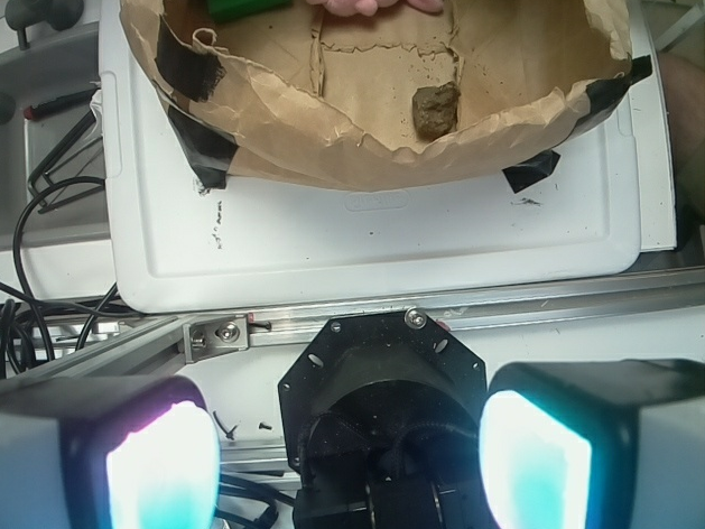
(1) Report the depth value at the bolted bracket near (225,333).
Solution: 26.9 cm.
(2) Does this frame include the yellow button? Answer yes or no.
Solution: No.
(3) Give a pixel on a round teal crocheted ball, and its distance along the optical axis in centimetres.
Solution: No round teal crocheted ball in view.
